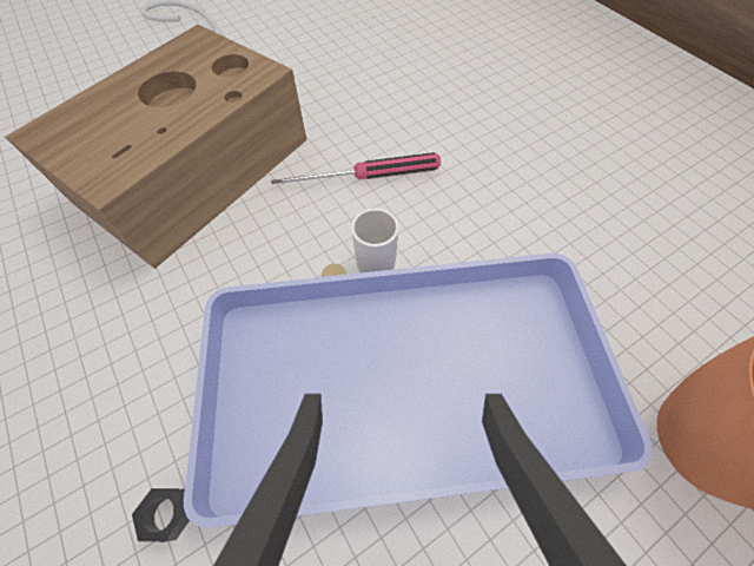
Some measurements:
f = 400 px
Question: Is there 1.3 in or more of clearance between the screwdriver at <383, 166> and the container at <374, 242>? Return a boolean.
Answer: True

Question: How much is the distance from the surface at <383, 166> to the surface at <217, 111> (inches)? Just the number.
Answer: 5.4

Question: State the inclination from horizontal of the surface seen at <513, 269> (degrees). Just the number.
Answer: 90

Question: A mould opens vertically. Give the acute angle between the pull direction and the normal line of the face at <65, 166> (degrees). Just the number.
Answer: 0

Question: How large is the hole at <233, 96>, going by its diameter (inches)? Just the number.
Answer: 0.5

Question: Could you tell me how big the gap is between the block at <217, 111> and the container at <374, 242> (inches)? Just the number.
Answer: 4.8

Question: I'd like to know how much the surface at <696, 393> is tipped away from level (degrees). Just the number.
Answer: 85

